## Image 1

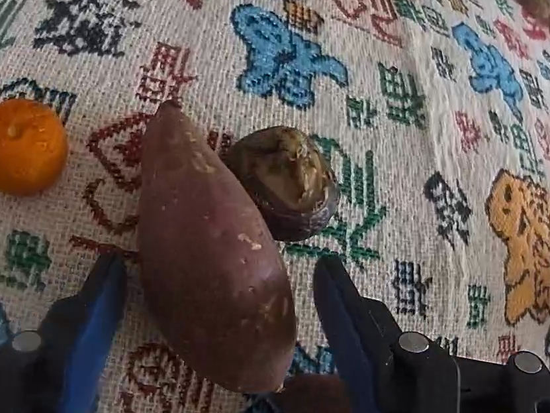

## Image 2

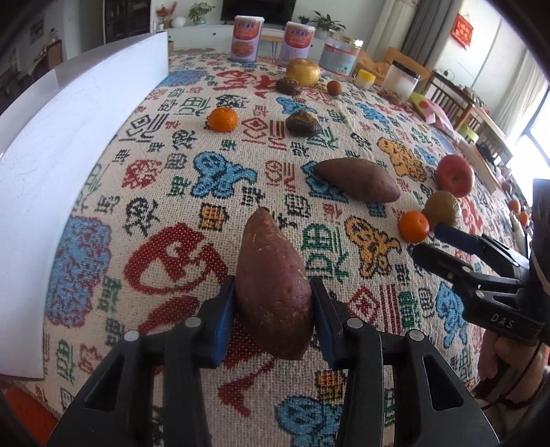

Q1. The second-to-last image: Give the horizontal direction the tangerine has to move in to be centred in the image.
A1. Right

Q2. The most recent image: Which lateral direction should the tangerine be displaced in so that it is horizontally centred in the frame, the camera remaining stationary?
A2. Left

